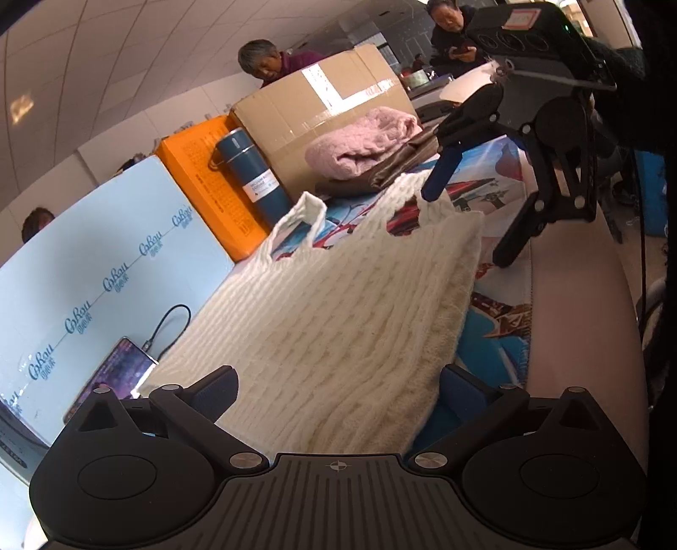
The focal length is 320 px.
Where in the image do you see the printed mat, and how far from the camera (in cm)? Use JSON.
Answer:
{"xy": [499, 338], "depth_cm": 15.5}

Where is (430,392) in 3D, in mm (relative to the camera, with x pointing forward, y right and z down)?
(138, 42, 47)

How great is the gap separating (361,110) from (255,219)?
367 mm

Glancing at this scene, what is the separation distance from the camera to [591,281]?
0.140 meters

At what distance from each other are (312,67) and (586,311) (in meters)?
0.736

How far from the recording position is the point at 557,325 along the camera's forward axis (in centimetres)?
13.6

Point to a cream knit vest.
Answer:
(338,304)

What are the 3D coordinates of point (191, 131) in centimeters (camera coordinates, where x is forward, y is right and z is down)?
(52.3, -29.8, -31.9)

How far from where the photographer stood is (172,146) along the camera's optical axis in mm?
485

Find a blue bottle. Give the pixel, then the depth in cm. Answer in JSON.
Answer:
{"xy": [249, 177], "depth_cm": 56.1}

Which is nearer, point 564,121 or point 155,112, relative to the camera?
point 564,121

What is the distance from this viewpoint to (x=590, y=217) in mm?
136

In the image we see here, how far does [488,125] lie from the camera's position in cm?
20.5

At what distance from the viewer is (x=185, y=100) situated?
3.803 metres

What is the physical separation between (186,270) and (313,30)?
5.816 meters

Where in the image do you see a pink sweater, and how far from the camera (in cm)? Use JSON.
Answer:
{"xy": [359, 144], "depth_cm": 47.7}

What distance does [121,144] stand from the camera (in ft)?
10.378

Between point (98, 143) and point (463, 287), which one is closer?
point (463, 287)

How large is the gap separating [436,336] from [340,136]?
434mm

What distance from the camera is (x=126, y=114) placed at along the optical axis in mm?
3043
